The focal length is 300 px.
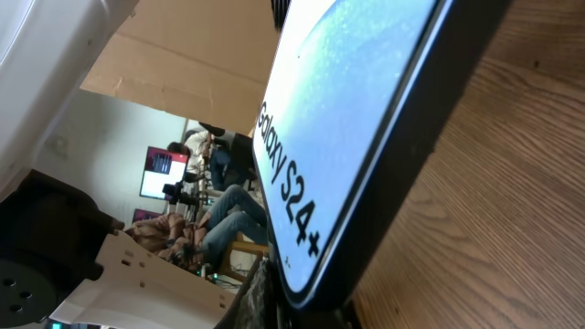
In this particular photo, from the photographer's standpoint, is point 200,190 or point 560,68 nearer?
point 560,68

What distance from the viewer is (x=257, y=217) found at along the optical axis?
203.9 cm

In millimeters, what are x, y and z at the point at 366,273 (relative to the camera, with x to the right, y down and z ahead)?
(110, 159, 424)

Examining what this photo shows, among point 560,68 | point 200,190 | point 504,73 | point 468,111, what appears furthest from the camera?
point 200,190

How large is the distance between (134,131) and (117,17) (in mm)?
3723

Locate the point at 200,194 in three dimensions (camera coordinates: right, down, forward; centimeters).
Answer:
(-80.3, 28.0, 267.4)

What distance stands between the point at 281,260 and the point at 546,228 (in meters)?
0.27

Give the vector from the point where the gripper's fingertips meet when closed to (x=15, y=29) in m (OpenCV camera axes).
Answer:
(-0.135, -0.101, 0.050)

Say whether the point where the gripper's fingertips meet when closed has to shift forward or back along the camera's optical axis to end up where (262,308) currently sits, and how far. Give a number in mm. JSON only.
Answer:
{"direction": "back", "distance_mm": 34}

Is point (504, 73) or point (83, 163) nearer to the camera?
point (504, 73)

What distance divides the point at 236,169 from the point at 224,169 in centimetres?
13.9

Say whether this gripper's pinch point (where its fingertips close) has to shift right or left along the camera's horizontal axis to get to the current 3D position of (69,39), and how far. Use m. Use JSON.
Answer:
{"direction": "left", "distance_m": 0.117}

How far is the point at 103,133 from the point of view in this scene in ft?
11.16

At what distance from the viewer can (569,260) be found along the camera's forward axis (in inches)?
8.75

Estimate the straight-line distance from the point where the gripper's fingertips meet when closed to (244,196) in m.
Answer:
2.02

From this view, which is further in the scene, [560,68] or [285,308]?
[560,68]

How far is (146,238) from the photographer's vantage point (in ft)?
6.30

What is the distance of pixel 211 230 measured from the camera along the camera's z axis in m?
1.91

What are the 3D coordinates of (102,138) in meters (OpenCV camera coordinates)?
(-2.159, -0.285, 3.402)

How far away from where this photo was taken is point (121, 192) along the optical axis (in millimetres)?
3443

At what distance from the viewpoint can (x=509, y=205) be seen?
26.8cm

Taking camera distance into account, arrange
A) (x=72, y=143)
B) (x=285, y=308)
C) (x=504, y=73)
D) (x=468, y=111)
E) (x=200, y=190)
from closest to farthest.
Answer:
(x=285, y=308) → (x=504, y=73) → (x=468, y=111) → (x=200, y=190) → (x=72, y=143)

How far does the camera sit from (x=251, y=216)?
6.659 ft

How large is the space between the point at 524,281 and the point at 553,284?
0.065 ft

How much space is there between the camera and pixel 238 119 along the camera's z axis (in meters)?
0.84

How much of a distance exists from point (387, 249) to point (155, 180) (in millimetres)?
2802

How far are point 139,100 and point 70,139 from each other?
3.27m
